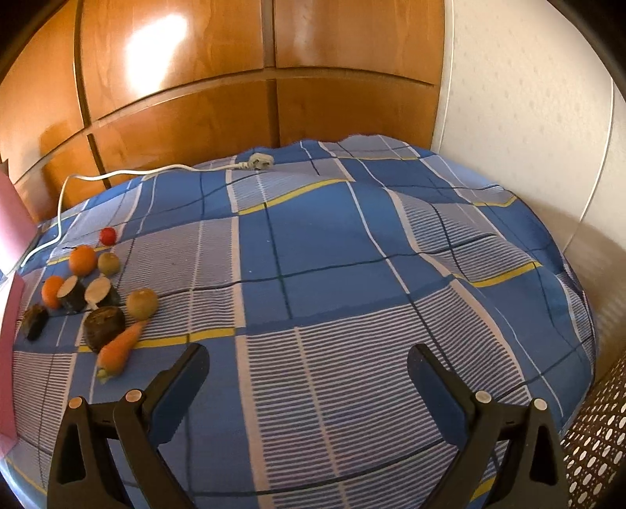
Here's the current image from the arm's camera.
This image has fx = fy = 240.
- Check if the surface at x=287, y=243 is closer to camera than the carrot at x=119, y=349. True or false?
- False
- Could you check which is nearer to the camera, the plug at x=258, y=163 or the surface at x=287, y=232?
- The nearer one is the surface at x=287, y=232.
- What distance separates the surface at x=254, y=140 from the camera, in centimetres? A rough figure will do.
- Approximately 41 centimeters.
- Distance from camera to the surface at x=411, y=252: does it exceed 10 centimeters? True or false?
- True
- Depth reading at the surface at x=495, y=189, in centimetres? A rough figure will do.
- It's roughly 31 centimeters from the lens.
- What distance separates the surface at x=457, y=265 from the camera, in centimetres? A rough figure will do.
- Around 20 centimeters.
- Distance of the surface at x=421, y=364 from the lens, in centimetres? A rough figure will do.
- Approximately 9 centimeters.
- Distance, the plug at x=258, y=163 to the carrot at x=119, y=349, in centimetres? A rough figure will do.
- Looks like 29 centimeters.
